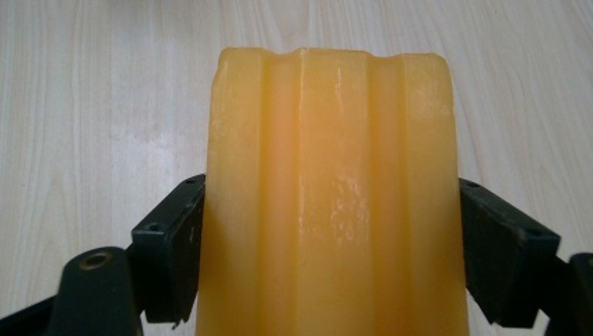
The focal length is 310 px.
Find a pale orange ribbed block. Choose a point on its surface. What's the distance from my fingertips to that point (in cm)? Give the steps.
Where the fingertips would meet: at (320, 185), depth ≈ 11.2 cm
Pale orange ribbed block: at (332, 247), depth ≈ 7.3 cm
Forward = object depth − fingertip depth = 7.3 − 11.2 = -3.9 cm
Right of the fingertips ≈ 0.0 cm
Down from the fingertips ≈ 1.3 cm
Total distance = √(forward² + right² + down²) = √((-3.9)² + 0.0² + 1.3²) = 4.1 cm
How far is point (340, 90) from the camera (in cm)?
8.1
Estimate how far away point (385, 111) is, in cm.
8.2
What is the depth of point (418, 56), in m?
0.084
